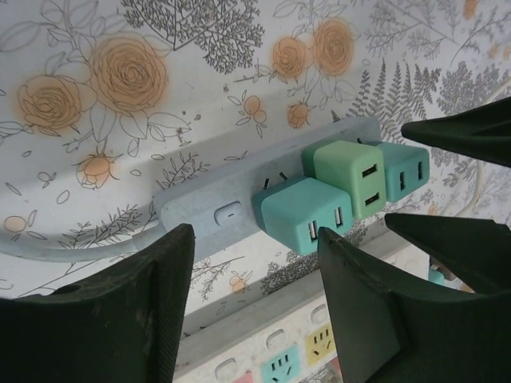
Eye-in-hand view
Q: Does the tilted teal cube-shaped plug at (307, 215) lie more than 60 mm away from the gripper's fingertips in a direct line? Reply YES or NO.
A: NO
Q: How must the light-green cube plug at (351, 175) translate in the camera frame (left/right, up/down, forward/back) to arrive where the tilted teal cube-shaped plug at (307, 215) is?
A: left: 26 mm, down: 21 mm, back: 10 mm
